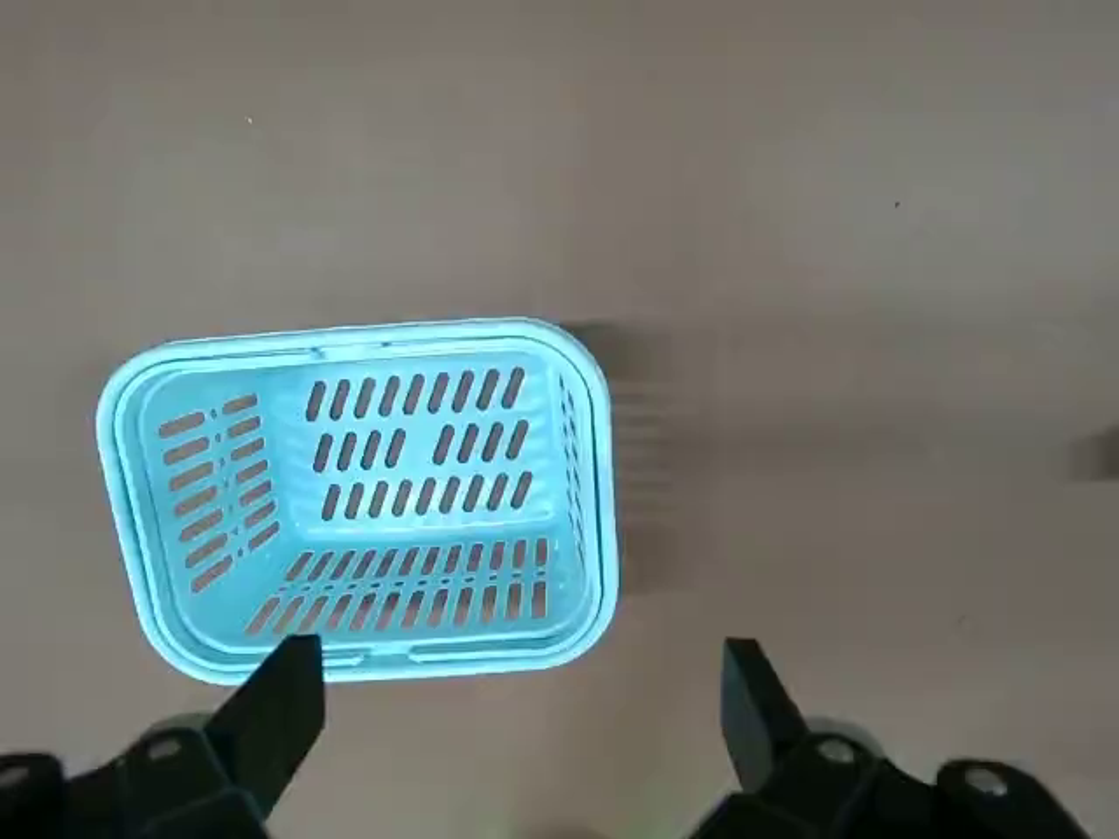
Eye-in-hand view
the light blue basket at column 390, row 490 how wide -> 32.1 centimeters
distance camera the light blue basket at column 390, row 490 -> 61.8 centimeters
